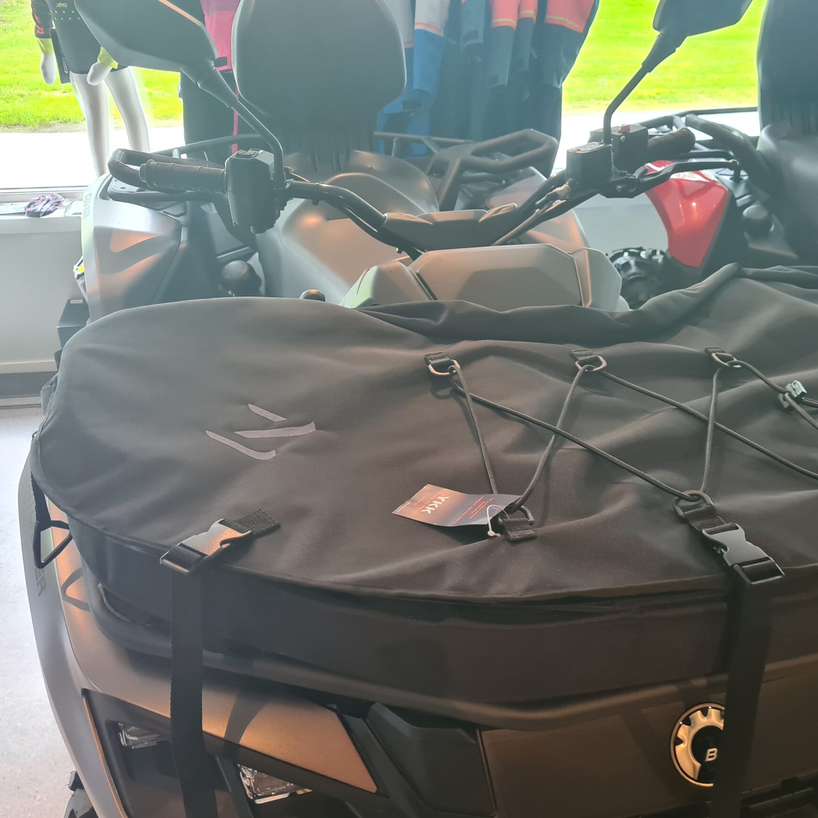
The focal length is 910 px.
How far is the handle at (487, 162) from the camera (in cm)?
195.0
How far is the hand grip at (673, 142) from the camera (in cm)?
138.0
